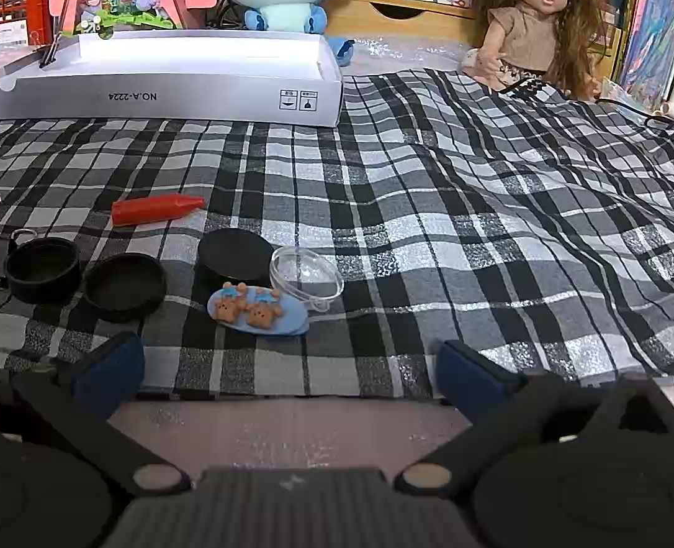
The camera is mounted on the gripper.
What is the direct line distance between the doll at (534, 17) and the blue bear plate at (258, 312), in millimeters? 536 millimeters
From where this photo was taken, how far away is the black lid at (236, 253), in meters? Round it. 0.18 meters
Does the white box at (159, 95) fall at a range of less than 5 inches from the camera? no
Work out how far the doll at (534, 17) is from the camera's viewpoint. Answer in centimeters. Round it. 48 centimeters
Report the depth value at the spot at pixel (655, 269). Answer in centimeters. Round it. 22 centimeters
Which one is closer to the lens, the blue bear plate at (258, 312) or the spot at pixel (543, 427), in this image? the spot at pixel (543, 427)
